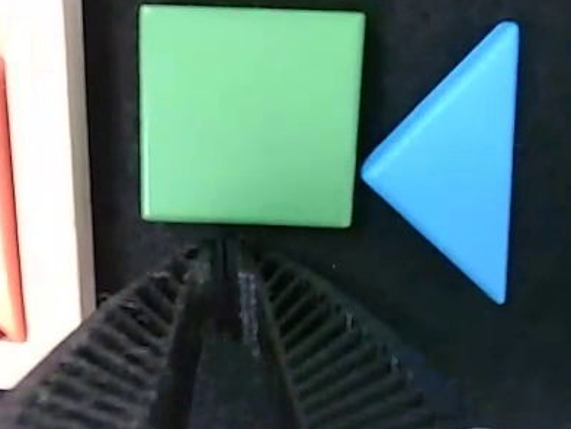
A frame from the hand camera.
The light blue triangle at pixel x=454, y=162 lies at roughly eleven centimetres from the camera.
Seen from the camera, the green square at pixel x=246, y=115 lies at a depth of eleven centimetres.
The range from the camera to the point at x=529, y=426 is fourteen centimetres.
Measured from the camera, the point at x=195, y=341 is eleven centimetres away.
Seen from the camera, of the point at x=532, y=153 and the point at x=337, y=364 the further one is the point at x=532, y=153.
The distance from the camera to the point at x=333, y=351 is ten centimetres.
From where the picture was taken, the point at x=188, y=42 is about eleven centimetres away.
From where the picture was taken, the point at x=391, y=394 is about nine centimetres away.
